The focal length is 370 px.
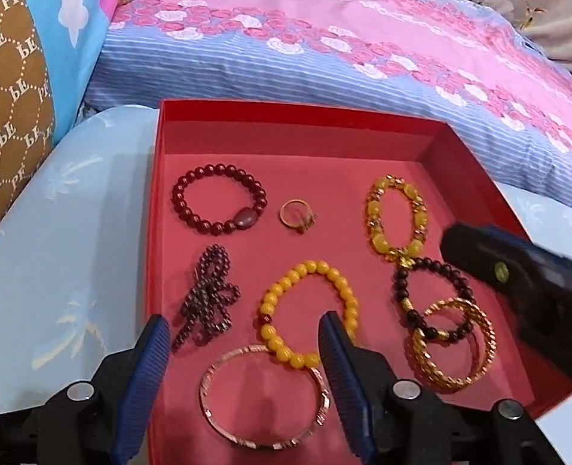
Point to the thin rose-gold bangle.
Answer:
(265, 398)

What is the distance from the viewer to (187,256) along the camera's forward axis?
21.1cm

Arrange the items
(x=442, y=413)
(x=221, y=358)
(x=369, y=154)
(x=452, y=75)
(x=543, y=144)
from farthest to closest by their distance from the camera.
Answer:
(x=452, y=75) → (x=543, y=144) → (x=369, y=154) → (x=221, y=358) → (x=442, y=413)

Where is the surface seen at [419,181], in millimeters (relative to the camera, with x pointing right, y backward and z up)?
(118, -307, 44)

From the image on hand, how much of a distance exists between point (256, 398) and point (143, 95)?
307 mm

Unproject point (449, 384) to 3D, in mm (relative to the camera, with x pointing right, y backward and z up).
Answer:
(96, -184, -86)

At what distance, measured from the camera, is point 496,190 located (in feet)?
0.804

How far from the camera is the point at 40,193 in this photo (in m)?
0.213

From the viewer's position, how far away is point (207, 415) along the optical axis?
0.154 metres

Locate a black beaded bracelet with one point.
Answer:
[433,298]

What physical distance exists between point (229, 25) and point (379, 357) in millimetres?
382

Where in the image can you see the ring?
[297, 214]

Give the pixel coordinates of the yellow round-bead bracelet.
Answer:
[309, 313]

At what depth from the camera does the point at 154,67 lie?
1.045 feet

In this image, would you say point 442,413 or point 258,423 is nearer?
point 442,413

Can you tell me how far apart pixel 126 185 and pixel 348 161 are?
177 millimetres

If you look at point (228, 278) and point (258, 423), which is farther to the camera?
point (228, 278)

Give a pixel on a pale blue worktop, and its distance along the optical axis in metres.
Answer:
(49, 278), 0.178 metres

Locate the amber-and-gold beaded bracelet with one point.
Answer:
[396,219]

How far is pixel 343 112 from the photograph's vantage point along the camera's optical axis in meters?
0.267

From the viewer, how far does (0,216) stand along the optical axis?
0.194 m

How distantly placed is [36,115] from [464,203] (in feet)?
1.099

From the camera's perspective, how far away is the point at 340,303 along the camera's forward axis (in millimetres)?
213
